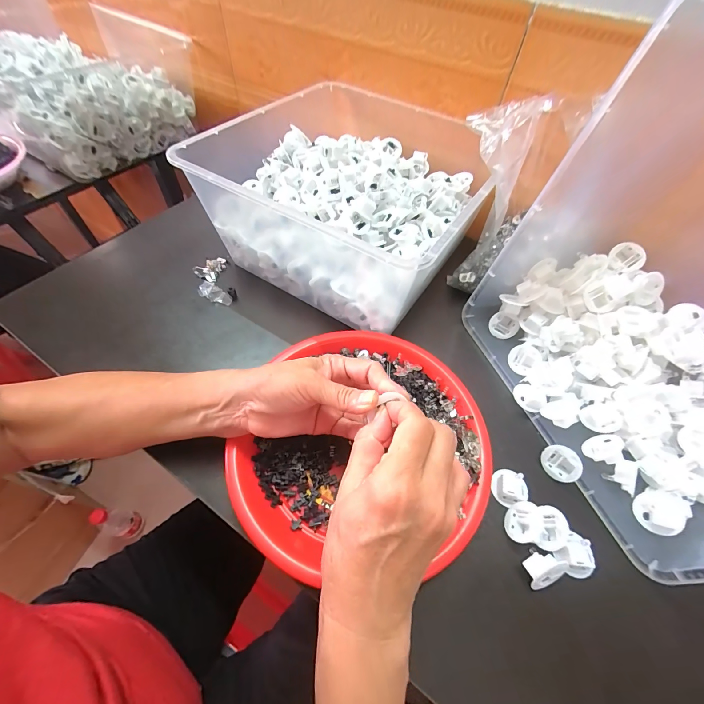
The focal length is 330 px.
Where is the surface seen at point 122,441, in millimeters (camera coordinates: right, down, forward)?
(-194, 75, 276)

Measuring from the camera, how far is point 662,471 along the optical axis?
11.58 inches

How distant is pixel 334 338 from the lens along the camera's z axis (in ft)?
1.197

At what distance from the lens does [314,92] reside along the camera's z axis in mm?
441

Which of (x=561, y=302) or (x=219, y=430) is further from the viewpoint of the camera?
(x=561, y=302)

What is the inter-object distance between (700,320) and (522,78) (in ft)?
1.042

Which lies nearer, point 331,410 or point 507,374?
point 331,410

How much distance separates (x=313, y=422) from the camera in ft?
0.933

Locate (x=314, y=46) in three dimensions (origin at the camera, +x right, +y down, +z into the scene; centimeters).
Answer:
(-5.1, -41.5, 44.5)

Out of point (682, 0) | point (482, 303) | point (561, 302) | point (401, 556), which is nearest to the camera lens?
point (401, 556)

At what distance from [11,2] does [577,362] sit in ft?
3.733

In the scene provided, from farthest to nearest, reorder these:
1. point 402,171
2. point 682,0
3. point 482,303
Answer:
point 402,171 → point 482,303 → point 682,0

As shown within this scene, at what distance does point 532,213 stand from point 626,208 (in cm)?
10.7

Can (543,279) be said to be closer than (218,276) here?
Yes

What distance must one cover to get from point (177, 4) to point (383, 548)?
766 millimetres

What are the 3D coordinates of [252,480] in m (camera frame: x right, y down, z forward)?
(-0.085, 0.110, 0.280)

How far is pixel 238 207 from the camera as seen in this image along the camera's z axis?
1.283ft

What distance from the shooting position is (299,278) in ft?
1.261

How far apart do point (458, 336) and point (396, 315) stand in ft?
0.353

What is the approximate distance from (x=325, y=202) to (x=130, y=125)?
0.399 metres

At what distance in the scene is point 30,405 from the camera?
26.2 cm

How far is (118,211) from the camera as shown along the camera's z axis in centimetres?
68.4

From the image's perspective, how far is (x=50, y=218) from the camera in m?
1.146
